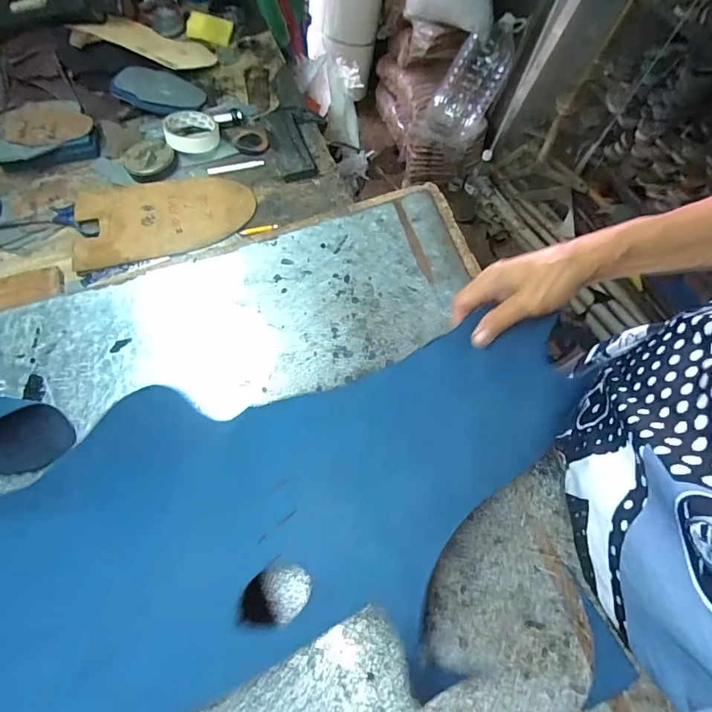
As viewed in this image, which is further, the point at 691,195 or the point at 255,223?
the point at 691,195

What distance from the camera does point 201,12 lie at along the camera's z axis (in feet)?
2.925

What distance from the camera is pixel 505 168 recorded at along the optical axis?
175.1 cm

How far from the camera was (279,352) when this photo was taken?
0.533 m

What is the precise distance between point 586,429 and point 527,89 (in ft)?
5.614

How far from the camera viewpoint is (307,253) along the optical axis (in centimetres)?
58.7

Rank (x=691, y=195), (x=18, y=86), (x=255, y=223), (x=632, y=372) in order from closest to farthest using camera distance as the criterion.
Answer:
1. (x=632, y=372)
2. (x=255, y=223)
3. (x=18, y=86)
4. (x=691, y=195)

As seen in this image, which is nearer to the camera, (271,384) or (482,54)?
(271,384)

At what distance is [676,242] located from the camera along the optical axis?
0.370 meters

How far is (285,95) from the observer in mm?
801

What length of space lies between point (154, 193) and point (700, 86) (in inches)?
59.49

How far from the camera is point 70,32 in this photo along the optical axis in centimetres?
78.2

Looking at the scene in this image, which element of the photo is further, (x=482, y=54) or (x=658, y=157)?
(x=482, y=54)

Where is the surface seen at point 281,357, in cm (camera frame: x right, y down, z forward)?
(-9.0, 0.1, 53.1)

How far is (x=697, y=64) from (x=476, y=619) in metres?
1.578

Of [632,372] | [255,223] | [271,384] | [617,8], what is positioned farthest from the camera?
[617,8]

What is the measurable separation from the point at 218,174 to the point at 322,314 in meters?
0.324

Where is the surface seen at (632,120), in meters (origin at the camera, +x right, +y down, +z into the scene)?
(0.941, -0.802, 1.496)

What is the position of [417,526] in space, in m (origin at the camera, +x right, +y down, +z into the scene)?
(0.054, 0.150, 0.388)

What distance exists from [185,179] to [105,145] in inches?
8.89

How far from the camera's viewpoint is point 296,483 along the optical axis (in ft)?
1.326

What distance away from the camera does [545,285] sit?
392 millimetres

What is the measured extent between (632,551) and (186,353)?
1.587 ft
